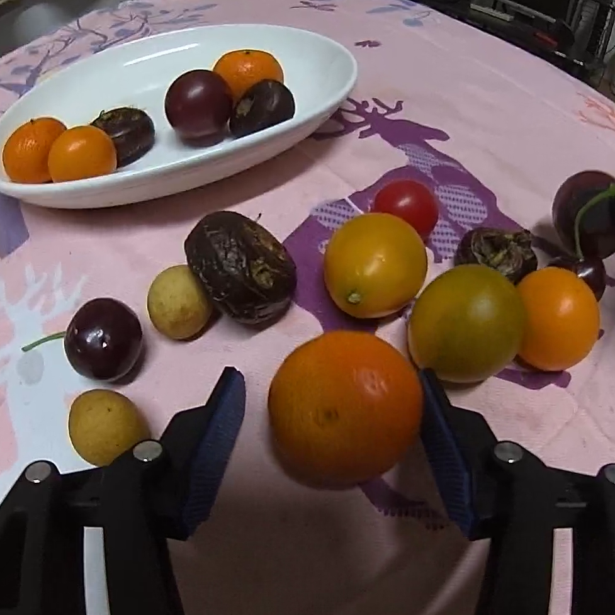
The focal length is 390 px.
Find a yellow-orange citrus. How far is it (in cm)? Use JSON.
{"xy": [375, 265], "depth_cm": 12.5}
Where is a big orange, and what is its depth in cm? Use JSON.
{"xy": [345, 408], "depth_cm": 9.1}
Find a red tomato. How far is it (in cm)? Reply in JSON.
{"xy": [405, 204], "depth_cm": 15.4}
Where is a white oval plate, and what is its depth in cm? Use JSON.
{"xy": [328, 75], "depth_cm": 23.9}
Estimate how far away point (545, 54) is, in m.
0.78
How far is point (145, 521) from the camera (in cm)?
5.5
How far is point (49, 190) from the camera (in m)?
0.13
